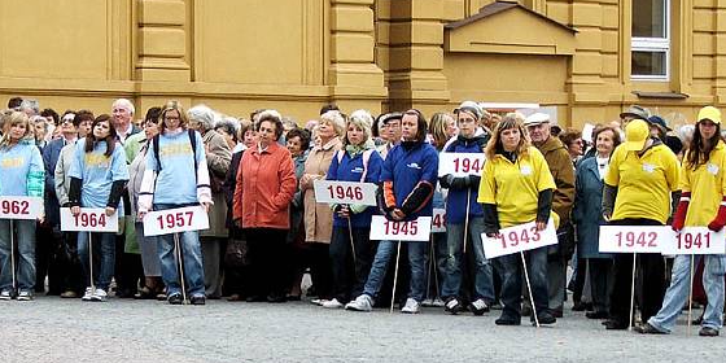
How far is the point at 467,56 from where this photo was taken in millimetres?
37274

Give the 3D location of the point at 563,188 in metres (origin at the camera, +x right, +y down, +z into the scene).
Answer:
(1.76, 0.06, 20.58)

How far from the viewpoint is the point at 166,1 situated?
108ft

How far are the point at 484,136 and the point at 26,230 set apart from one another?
15.0ft

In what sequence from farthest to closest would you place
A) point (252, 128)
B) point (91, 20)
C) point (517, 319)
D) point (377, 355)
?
point (91, 20) > point (252, 128) > point (517, 319) > point (377, 355)

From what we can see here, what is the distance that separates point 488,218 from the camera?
1925cm

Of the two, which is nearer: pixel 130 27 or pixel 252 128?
pixel 252 128

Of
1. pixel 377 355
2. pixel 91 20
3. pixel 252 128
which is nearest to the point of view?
pixel 377 355

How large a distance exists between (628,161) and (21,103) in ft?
35.4

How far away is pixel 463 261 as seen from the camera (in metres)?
21.1

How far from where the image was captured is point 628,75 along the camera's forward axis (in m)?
39.7

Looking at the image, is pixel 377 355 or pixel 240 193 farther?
pixel 240 193

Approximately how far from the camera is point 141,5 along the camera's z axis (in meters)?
32.8

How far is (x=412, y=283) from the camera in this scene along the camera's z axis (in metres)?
21.0

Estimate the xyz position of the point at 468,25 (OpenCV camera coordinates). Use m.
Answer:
(1.67, -2.46, 37.06)

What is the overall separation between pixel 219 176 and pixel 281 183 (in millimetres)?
978

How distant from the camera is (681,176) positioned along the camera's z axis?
18.5 m

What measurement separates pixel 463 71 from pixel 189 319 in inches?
723

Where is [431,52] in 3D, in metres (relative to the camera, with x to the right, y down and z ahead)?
(1.06, -2.00, 36.50)

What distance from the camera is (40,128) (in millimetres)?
23437

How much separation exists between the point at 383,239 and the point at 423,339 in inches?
148

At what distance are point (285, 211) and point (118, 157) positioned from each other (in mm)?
1643
